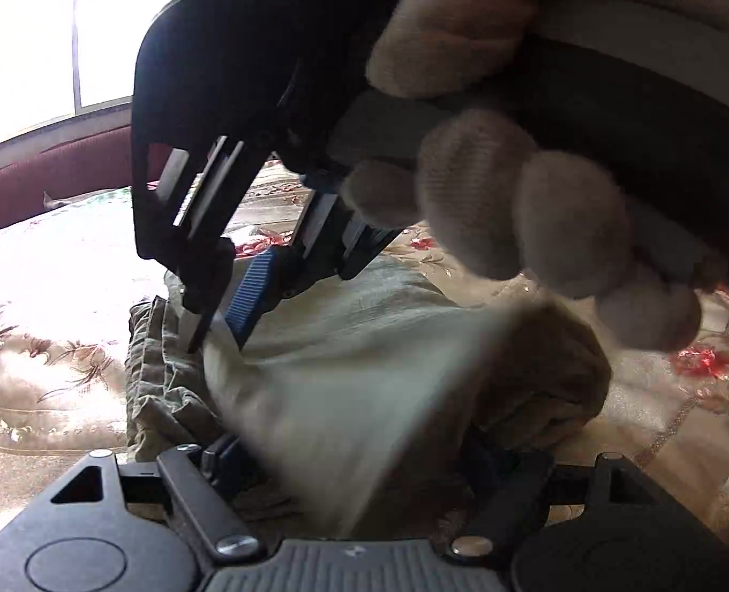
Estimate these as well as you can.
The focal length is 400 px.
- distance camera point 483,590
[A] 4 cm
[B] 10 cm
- A
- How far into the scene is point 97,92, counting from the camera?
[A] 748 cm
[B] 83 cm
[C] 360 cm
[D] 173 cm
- D
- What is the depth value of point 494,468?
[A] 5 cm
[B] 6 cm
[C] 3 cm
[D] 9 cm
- D
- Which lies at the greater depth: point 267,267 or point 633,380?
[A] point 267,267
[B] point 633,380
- B
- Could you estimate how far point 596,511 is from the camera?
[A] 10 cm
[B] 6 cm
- B
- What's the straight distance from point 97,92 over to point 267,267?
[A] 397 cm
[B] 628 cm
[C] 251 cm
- C
